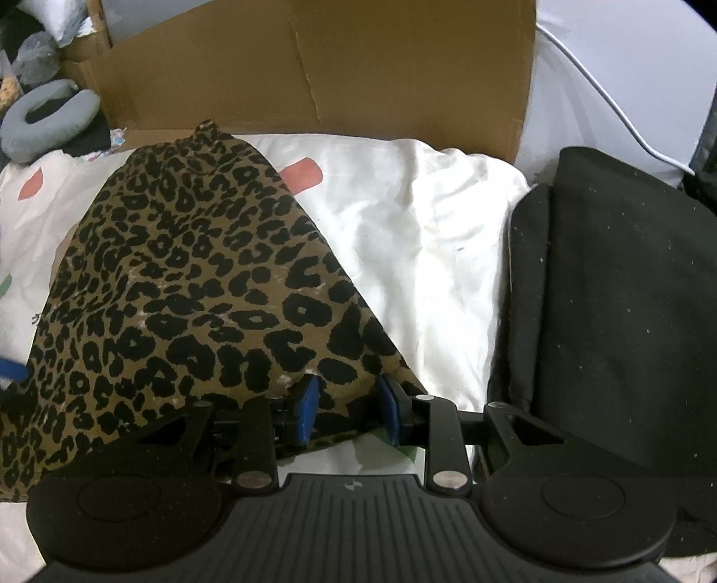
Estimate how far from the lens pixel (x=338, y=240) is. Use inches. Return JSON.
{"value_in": 9.5}

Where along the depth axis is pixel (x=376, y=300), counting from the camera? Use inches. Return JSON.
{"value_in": 8.1}

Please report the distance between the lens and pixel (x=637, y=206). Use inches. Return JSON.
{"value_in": 7.5}

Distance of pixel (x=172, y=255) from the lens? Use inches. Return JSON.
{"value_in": 9.0}

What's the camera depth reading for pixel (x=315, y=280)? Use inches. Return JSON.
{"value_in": 7.6}

